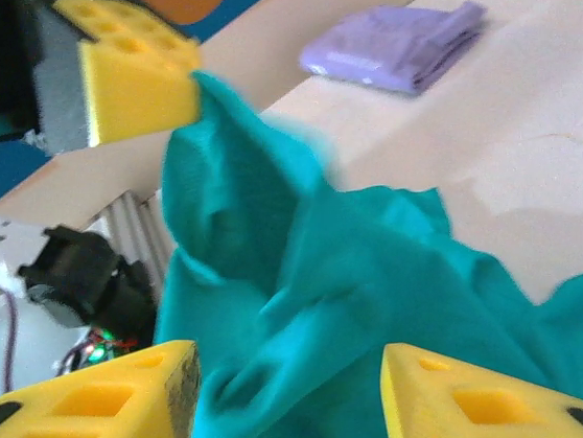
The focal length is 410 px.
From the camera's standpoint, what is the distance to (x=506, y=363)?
24.5 centimetres

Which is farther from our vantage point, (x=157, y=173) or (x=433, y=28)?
(x=157, y=173)

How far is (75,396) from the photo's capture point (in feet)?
0.225

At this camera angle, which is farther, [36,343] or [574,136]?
[36,343]

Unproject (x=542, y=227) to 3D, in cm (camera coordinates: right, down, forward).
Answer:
(21.4, 0.7, 35.0)

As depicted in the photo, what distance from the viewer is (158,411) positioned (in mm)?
67

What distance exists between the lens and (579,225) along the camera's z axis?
0.337 m

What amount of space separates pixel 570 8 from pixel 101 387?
2.128ft

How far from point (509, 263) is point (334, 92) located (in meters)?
0.392

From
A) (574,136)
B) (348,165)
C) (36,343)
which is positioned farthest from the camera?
(36,343)

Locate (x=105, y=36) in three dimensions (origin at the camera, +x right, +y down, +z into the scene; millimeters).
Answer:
(-64, -62, 137)

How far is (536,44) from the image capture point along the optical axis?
49.6cm

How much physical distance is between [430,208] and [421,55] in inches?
9.36

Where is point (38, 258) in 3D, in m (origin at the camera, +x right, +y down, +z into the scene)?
(-0.250, 0.039, 0.399)

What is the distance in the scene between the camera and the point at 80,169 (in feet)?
2.252

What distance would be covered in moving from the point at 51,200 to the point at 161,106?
66.0cm

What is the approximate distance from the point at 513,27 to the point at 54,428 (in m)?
0.643

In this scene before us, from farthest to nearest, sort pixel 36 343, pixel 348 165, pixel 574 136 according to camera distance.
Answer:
pixel 36 343, pixel 348 165, pixel 574 136

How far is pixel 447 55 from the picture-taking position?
21.19 inches

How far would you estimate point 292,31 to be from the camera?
0.728 metres

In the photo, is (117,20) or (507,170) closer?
(117,20)

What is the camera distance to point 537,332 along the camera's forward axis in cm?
26.5

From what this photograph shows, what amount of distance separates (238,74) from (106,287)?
0.449m
